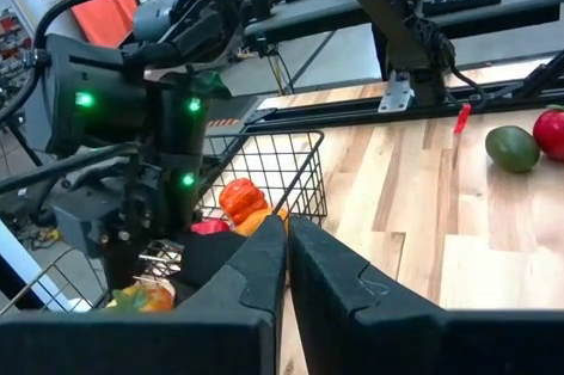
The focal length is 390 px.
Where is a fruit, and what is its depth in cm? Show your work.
Location: (512, 143)
Opposite edges: (494, 130), (532, 168)
Span in pixels = sqrt((532 - 494)^2 + (168 - 130)^2) = 54 px
Physical span: about 6.3 cm
Depth = focal length * physical span / span in pixels = 390 * 6.3 / 54 = 45.5 cm
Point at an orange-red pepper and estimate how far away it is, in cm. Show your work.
Location: (240, 200)
Opposite edges: (224, 209), (258, 188)
Span in pixels = sqrt((258 - 224)^2 + (209 - 188)^2) = 40 px
Physical span: about 5.4 cm
Depth = focal length * physical span / span in pixels = 390 * 5.4 / 40 = 52.6 cm
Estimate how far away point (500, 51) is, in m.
2.317
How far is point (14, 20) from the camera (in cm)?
485.9
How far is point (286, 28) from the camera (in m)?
1.068
